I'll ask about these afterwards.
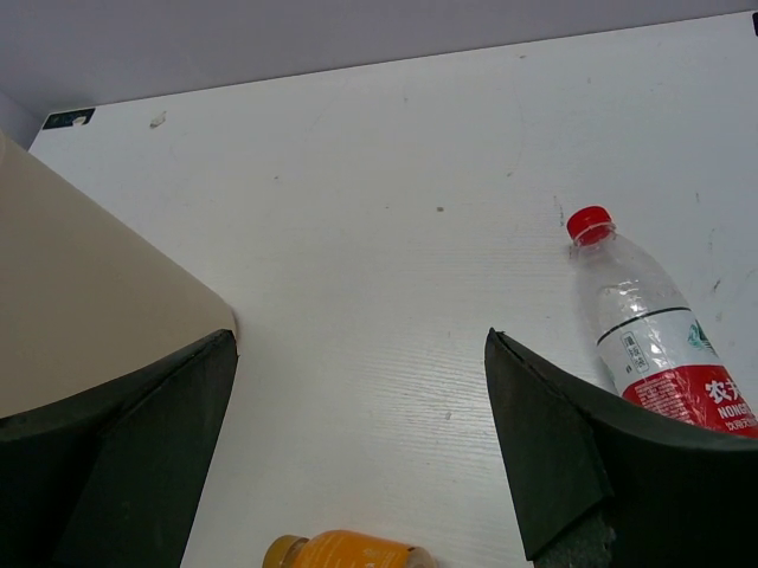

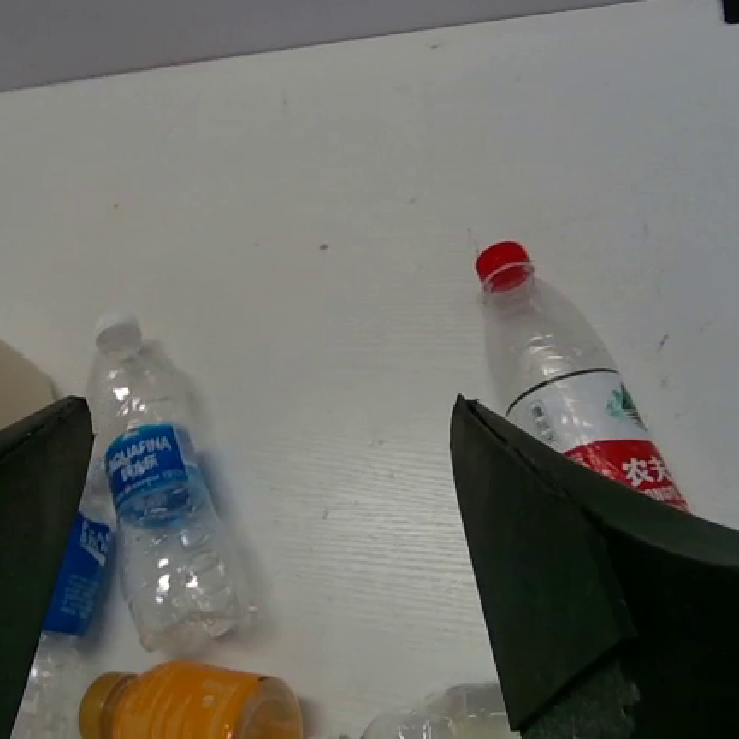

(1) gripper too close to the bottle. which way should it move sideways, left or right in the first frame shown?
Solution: Left
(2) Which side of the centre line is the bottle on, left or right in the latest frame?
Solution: Left
